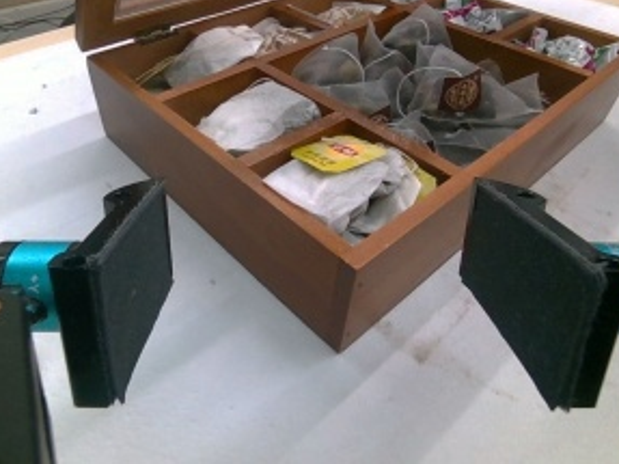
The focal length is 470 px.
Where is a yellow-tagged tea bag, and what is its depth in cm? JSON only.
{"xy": [337, 154], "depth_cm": 18.6}
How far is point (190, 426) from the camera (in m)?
0.160
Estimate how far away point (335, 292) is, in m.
0.160
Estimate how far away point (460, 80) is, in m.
0.207
